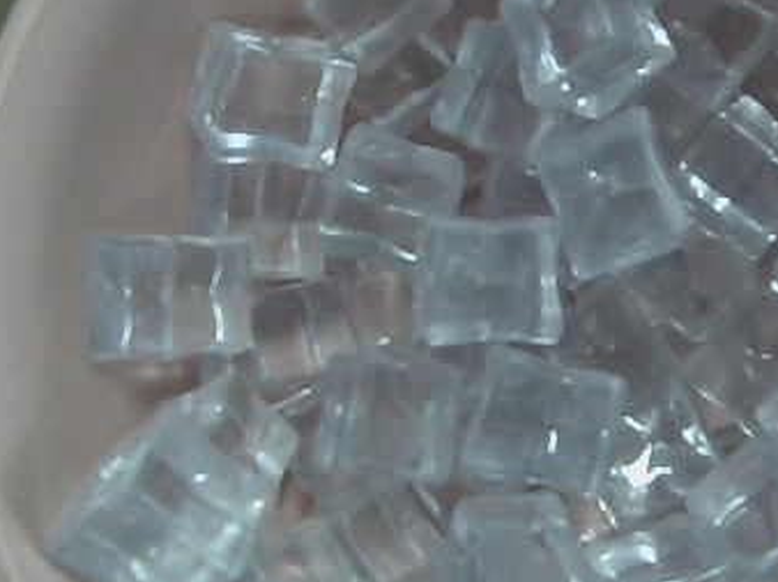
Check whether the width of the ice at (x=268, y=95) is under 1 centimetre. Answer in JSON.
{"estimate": false}
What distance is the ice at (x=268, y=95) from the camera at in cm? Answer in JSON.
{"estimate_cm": 19.9}
